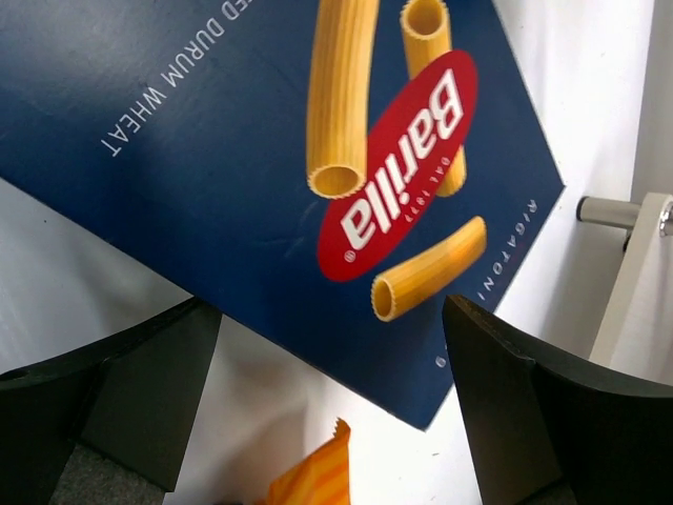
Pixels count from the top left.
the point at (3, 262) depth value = 13.5 cm
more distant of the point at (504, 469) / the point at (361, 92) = The point at (361, 92)
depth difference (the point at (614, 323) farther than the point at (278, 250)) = 22.4 cm
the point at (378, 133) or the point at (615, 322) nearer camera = The point at (378, 133)
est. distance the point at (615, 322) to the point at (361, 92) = 33.3 cm
